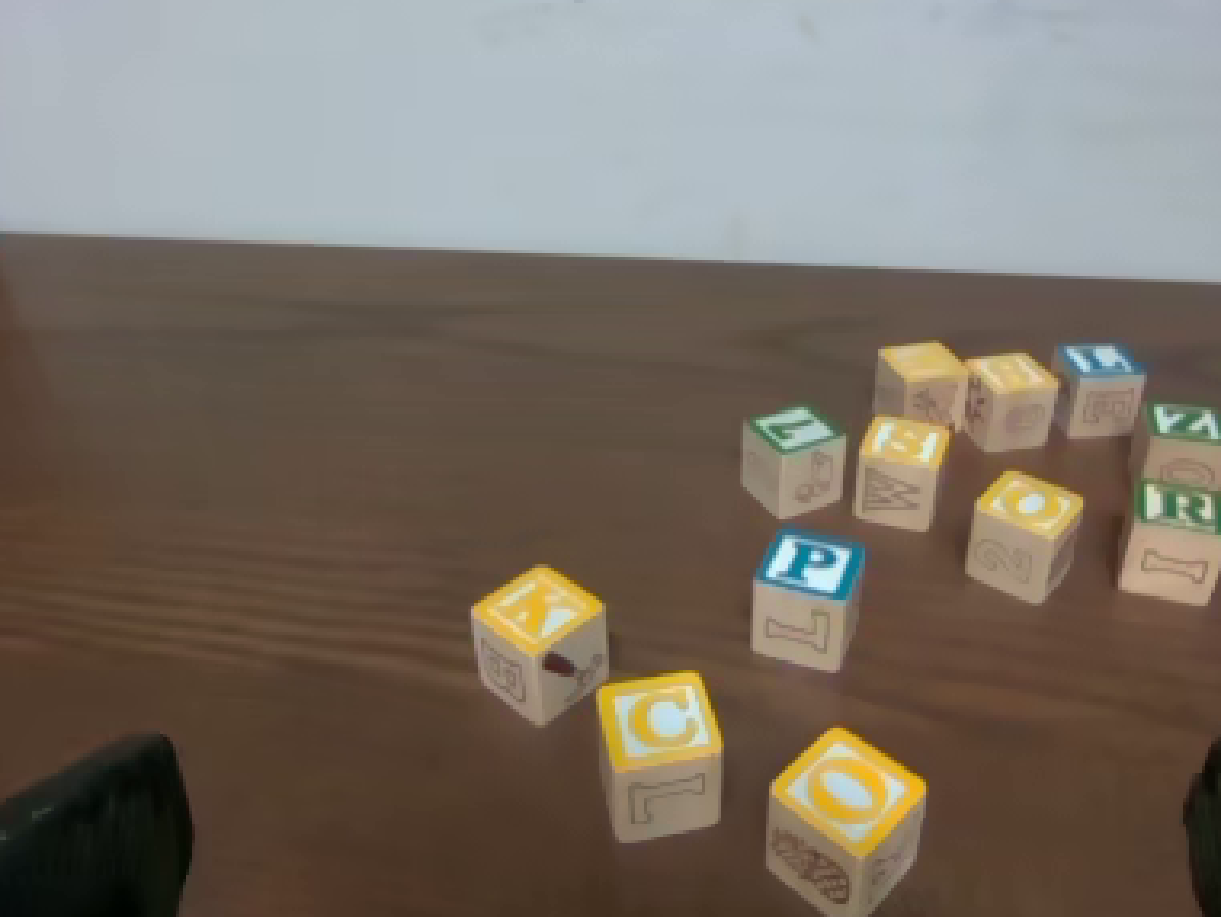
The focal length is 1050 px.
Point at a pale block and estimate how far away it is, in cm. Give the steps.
Location: (661, 735)
Endpoints: (648, 677), (674, 832)
Size in the image = sqrt((674 - 648)^2 + (832 - 677)^2) = 157 px
Real size: about 4.1 cm
Depth = focal length * real size / size in the image = 1050 * 4.1 / 157 = 27.4 cm
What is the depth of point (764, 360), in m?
0.52
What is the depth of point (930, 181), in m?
0.59
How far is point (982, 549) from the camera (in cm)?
36.4
